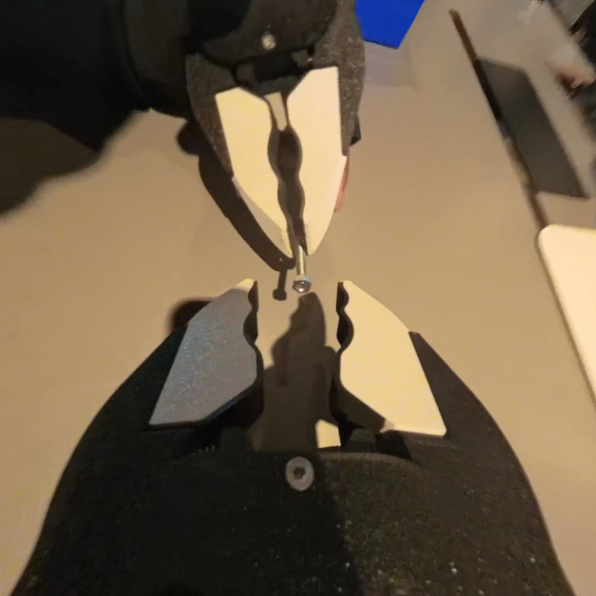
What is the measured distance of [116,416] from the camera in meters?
0.062

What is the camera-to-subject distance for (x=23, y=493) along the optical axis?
122 millimetres

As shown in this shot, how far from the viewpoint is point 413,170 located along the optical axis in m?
0.266

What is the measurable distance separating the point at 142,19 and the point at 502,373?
36.8cm

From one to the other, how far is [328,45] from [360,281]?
0.471 feet

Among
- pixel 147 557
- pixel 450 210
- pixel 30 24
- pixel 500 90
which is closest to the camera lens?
pixel 147 557

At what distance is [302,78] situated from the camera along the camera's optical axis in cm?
12.6

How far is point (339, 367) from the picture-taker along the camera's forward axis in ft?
0.247

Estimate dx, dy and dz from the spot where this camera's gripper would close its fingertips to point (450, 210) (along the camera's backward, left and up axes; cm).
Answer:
(-11.5, -15.8, 8.0)

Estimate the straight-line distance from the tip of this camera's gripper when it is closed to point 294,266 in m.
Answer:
0.057

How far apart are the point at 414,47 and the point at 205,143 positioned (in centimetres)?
35.4

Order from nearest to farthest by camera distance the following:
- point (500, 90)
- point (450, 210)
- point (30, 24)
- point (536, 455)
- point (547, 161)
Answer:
point (30, 24)
point (536, 455)
point (450, 210)
point (547, 161)
point (500, 90)

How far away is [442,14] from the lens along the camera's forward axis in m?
0.406

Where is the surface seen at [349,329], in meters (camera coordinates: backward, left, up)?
(-0.093, -0.019, -0.012)

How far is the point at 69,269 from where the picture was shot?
0.161 m

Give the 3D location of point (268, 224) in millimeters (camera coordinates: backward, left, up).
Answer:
(-144, 17, 43)

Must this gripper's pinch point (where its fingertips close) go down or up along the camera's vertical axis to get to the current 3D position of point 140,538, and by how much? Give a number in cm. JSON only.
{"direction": "down", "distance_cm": 5.0}

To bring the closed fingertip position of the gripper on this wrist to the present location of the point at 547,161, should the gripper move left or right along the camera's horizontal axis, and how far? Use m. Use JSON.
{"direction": "right", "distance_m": 0.327}

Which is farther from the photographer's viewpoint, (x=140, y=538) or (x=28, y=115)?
(x=28, y=115)

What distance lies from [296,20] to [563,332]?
32.4 centimetres

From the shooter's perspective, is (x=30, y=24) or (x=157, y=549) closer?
(x=157, y=549)

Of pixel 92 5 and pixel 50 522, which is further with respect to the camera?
pixel 92 5

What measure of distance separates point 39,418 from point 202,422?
0.457ft

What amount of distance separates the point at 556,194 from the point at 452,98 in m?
0.178

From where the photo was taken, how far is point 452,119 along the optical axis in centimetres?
31.2

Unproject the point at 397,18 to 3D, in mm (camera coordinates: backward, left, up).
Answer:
(-307, -123, 343)

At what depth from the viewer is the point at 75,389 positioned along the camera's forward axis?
0.462ft
